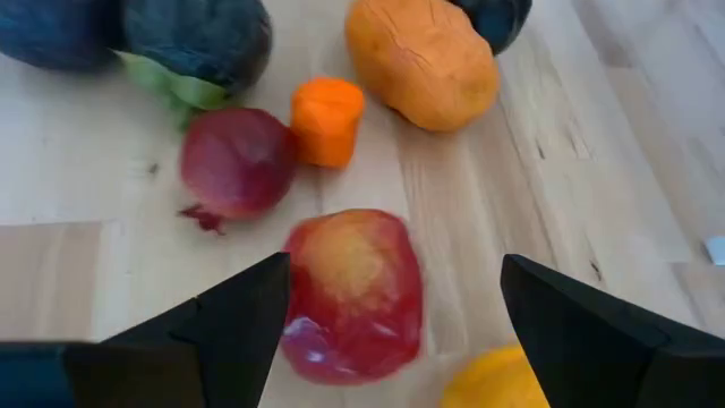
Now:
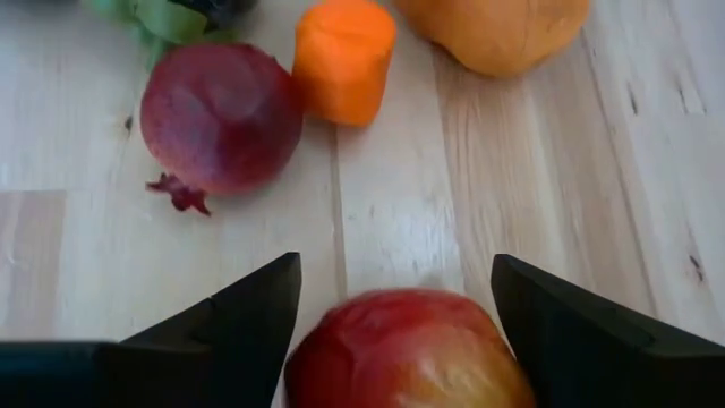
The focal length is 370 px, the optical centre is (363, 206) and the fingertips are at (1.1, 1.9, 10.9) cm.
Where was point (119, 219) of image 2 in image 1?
[146, 242]
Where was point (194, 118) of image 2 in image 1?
[222, 159]
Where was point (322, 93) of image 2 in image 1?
[312, 144]
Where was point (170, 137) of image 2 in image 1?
[205, 174]
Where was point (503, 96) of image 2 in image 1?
[445, 146]
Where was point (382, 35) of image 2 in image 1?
[354, 103]
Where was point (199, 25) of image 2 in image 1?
[219, 95]
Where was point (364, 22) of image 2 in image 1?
[342, 94]
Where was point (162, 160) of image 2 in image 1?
[195, 192]
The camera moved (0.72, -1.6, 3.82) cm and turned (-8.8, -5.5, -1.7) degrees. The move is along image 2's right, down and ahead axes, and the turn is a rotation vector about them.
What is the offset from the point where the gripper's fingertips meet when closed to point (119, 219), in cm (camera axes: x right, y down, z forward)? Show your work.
Same point in image 1: (146, 242)
Lens distortion: small
Corrected for the turn = (146, 242) rotated by (8.8, 5.5, 1.7) degrees = (192, 179)
Disparity in x = 192 - 119 = 73 px
Pixels from centre = 192 - 363 = -171 px
Depth = (focal length * move right - pixels from centre * move ahead) / disparity = (370 * 0.72 - (-171) * 3.82) / 73 = (266.4 - (-653.22)) / 73 = 919.62 / 73 = 12.6 cm
Right of the camera = (x - centre x) * depth / focal length = (119 - 363) * 12.6 / 370 = -8.3 cm
Down from the camera = (y - centre y) * depth / focal length = (219 - 206) * 12.6 / 370 = 0.4 cm
From the fingertips = (right, down, depth) - fingertips = (-8.3, 0.4, 12.6) - (1.1, 1.9, 10.9) = (-9.4, -1.5, 1.7) cm
Would closing now pinch that exact spot? no
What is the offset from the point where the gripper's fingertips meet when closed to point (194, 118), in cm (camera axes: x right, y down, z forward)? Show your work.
Same point in image 1: (222, 159)
Lens distortion: small
Corrected for the turn = (222, 159) rotated by (8.8, 5.5, 1.7) degrees = (260, 98)
Disparity in x = 260 - 194 = 66 px
Pixels from centre = 260 - 363 = -103 px
Depth = (focal length * move right - pixels from centre * move ahead) / disparity = (370 * 0.72 - (-103) * 3.82) / 66 = (266.4 - (-393.46)) / 66 = 659.86 / 66 = 10.0 cm
Right of the camera = (x - centre x) * depth / focal length = (194 - 363) * 10.0 / 370 = -4.6 cm
Down from the camera = (y - centre y) * depth / focal length = (118 - 206) * 10.0 / 370 = -2.4 cm
From the fingertips = (right, down, depth) - fingertips = (-4.6, -2.4, 10.0) - (1.1, 1.9, 10.9) = (-5.7, -4.3, -0.9) cm
Would closing now pinch that exact spot? no
